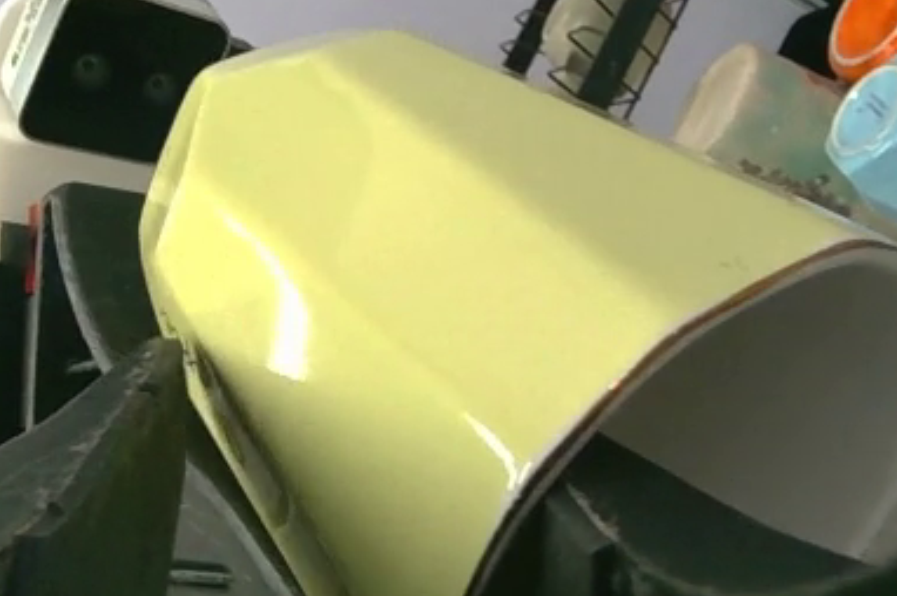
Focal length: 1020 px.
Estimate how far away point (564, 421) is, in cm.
9.0
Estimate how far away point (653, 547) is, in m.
0.076
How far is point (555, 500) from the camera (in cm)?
9.1
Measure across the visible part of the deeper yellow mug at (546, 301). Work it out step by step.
Physical size ≈ 7.0 cm
Edge pixels: (252, 500), (730, 177)
Apparent size = sqrt((730 - 252)^2 + (500 - 177)^2) = 577 px
